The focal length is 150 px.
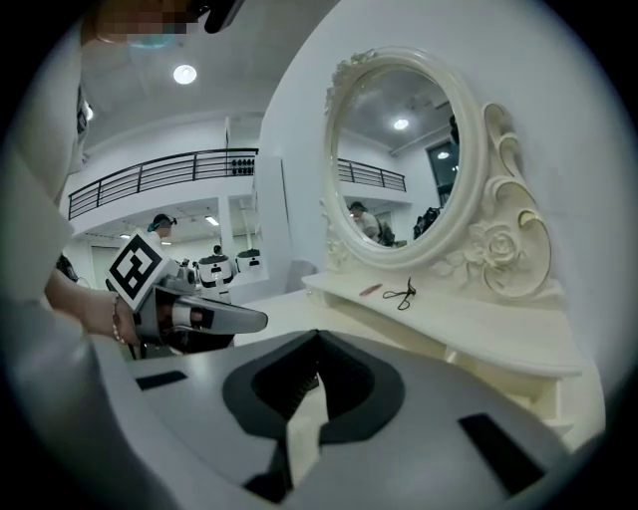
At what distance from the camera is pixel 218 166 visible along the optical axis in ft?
9.25

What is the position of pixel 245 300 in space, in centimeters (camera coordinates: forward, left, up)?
(117.7, 64.9, -36.9)

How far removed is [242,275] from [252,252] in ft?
3.10

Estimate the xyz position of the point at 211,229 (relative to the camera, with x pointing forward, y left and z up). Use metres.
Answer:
(3.653, 3.098, 0.779)

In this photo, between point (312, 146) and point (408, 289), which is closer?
point (408, 289)

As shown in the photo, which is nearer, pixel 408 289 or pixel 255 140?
pixel 408 289

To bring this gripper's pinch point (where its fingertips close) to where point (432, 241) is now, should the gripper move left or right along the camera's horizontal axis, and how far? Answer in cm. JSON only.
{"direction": "right", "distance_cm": 21.8}

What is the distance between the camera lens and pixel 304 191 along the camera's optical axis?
2.975ft

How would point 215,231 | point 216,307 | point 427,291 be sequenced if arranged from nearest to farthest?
1. point 216,307
2. point 427,291
3. point 215,231

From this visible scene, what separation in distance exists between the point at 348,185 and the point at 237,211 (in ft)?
14.21

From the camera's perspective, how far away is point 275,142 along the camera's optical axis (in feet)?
4.70

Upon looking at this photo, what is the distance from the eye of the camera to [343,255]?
552mm

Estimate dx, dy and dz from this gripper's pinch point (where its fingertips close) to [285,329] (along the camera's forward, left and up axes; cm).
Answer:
(29.5, 9.7, -15.4)

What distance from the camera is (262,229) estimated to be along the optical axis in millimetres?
1235

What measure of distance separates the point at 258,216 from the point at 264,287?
0.63 metres

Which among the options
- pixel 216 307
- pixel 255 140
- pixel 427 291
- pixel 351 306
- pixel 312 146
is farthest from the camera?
pixel 255 140

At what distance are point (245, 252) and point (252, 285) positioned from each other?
59.57 inches

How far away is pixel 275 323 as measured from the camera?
44.4cm

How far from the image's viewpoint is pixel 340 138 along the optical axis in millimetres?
500

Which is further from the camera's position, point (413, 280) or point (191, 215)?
point (191, 215)

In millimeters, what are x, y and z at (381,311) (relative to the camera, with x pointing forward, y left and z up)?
(265, -112, -103)

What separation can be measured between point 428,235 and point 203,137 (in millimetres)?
5037

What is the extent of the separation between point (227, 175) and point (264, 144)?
1.53 metres

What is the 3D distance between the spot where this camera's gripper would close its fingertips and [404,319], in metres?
0.18

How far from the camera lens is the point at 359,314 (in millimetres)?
427

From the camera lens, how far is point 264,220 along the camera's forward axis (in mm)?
1239

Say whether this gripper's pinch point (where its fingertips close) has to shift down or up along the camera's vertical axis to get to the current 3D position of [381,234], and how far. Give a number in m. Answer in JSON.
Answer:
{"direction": "up", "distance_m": 0.119}
